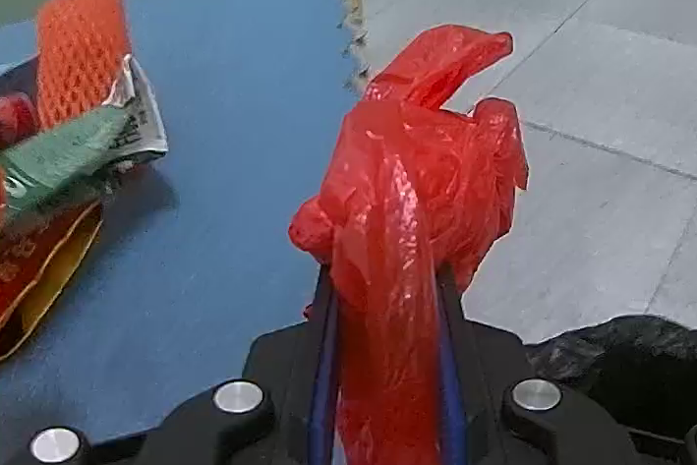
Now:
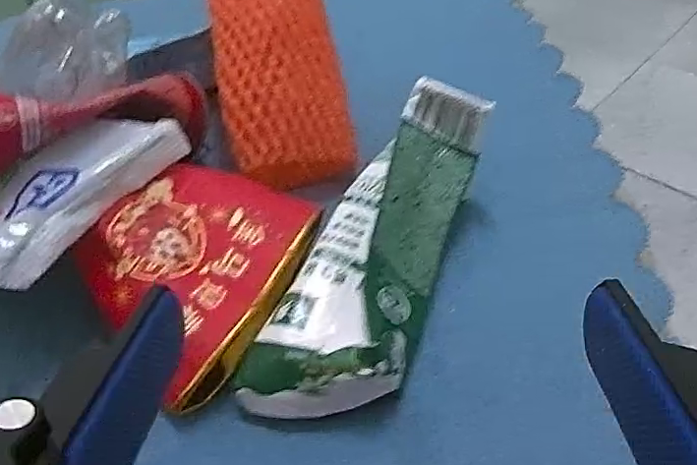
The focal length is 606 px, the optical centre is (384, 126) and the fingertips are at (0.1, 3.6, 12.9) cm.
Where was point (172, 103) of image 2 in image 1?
[0, 124]
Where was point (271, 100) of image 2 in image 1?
[70, 114]
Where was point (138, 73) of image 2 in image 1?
out of view
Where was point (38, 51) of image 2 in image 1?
out of view
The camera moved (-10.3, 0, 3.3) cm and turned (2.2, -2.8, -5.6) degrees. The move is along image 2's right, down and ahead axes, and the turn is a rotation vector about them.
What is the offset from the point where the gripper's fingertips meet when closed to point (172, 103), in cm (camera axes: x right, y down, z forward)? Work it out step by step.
Match in image 1: (0, 124)
Lens distortion: too large to triangulate
Depth ≈ 26.6 cm
Right of the camera ≈ -9.7 cm
Down from the camera ≈ -1.0 cm
Offset = (right, down, depth) - fingertips = (-9.7, -1.0, 26.6) - (0.1, 3.6, 12.9) = (-9.8, -4.6, 13.7) cm
Between the fingers? no
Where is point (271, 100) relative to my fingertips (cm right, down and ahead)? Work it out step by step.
Match in image 1: (70, 114)
Lens distortion: too large to triangulate
Depth ≈ 27.6 cm
Right of the camera = (x - centre x) * depth / focal length = (271 - 384) * 27.6 / 606 = -5.1 cm
Down from the camera = (y - centre y) * depth / focal length = (100 - 126) * 27.6 / 606 = -1.2 cm
Offset = (right, down, depth) - fingertips = (-5.1, -1.2, 27.6) - (0.1, 3.6, 12.9) = (-5.2, -4.8, 14.7) cm
Between the fingers? no
